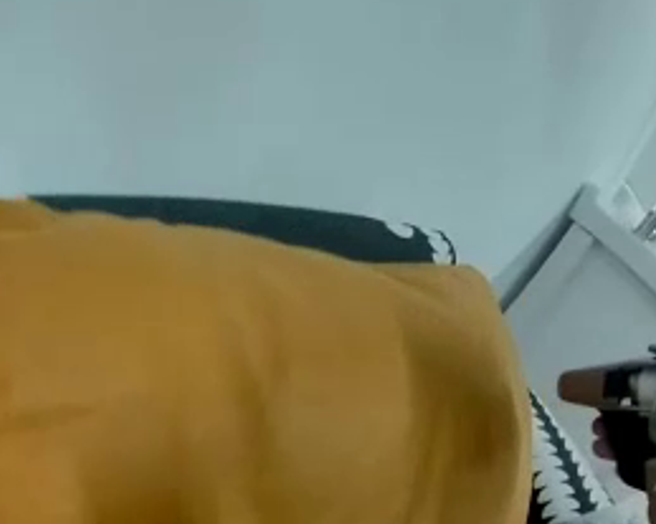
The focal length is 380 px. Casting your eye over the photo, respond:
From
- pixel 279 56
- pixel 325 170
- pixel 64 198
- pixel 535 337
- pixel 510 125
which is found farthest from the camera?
pixel 535 337

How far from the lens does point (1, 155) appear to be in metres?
0.204

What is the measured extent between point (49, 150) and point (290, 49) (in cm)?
19.8

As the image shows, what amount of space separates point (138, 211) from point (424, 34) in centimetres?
30.6

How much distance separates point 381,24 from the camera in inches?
13.15

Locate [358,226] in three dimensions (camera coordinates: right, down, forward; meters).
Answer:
(0.032, -0.037, 0.422)

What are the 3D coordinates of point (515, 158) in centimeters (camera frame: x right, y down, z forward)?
(26.9, -15.1, 57.2)

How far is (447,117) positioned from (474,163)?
3.94 inches

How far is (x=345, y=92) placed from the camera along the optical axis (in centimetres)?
35.5

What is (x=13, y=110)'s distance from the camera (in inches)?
7.79

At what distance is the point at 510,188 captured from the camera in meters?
0.614

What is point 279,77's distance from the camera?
1.017 feet

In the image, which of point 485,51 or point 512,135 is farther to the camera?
point 512,135

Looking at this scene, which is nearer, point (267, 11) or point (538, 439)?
point (267, 11)

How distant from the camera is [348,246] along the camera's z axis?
15.58 inches

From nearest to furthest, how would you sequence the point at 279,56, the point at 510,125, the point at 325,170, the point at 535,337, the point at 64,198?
the point at 64,198
the point at 279,56
the point at 325,170
the point at 510,125
the point at 535,337

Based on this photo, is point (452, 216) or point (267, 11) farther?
point (452, 216)

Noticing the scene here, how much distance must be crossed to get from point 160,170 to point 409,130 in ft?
0.855

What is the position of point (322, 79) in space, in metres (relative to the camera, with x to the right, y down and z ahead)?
(0.002, -0.155, 0.334)

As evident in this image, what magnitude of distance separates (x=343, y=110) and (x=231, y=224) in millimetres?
149

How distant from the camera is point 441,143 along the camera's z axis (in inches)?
18.37

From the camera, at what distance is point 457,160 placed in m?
0.501

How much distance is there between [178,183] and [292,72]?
0.130 meters
